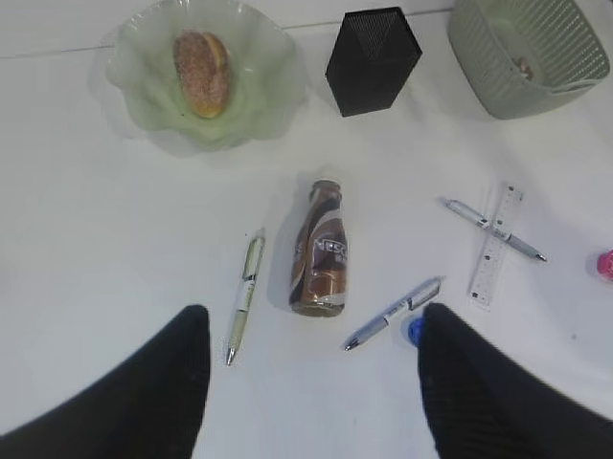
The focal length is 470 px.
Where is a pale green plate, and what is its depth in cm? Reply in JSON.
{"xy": [269, 81], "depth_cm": 59.1}
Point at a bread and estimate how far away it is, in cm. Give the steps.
Position in the image: (201, 56)
Opposite edges: (198, 33), (205, 117)
Size in the image = sqrt((205 - 198)^2 + (117 - 33)^2) = 84 px
True size: about 9.5 cm
Distance = focal length * true size / size in the image = 470 * 9.5 / 84 = 53.2 cm
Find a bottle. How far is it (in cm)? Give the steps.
Position in the image: (320, 252)
Opposite edges: (316, 316), (325, 180)
Size in the image = sqrt((325 - 316)^2 + (316 - 180)^2) = 136 px
True size: about 14.9 cm
Distance = focal length * true size / size in the image = 470 * 14.9 / 136 = 51.5 cm
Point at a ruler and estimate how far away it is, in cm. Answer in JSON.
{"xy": [492, 253], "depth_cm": 57.2}
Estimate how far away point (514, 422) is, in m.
0.070
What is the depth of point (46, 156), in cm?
51.9
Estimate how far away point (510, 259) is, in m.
0.576
